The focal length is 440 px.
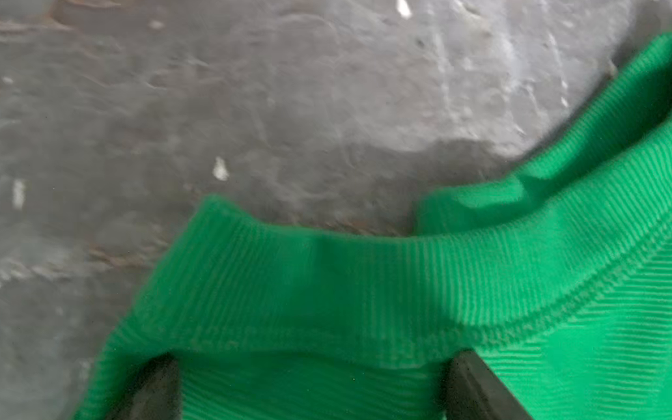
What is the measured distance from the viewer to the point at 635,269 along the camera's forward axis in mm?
123

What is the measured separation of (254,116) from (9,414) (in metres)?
0.076

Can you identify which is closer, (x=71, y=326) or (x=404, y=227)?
(x=71, y=326)

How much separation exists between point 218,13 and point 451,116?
0.063 metres

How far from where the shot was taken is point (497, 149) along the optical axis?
0.396 ft

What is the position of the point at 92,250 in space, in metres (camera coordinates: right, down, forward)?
(-0.051, 0.007, 0.091)

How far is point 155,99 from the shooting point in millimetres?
89

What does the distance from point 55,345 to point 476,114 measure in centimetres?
11.0

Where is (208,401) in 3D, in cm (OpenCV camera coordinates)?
(-2.7, 3.6, 9.5)

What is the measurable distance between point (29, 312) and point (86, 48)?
5.1 centimetres

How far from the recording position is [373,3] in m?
0.101

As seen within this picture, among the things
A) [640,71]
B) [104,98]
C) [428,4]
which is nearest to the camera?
[104,98]

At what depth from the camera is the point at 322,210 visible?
0.107 meters

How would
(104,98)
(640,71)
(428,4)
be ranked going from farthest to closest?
(640,71), (428,4), (104,98)

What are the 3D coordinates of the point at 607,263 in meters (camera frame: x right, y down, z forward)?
(0.068, 0.011, 0.117)

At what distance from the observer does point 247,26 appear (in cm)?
9.2

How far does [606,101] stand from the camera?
5.06 inches

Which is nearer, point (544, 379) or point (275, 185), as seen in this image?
point (275, 185)

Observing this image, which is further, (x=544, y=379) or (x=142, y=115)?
(x=544, y=379)

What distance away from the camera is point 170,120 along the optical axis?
0.297ft

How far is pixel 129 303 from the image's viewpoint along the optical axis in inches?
3.78

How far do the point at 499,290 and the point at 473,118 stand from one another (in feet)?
0.134

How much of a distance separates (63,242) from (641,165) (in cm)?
14.1
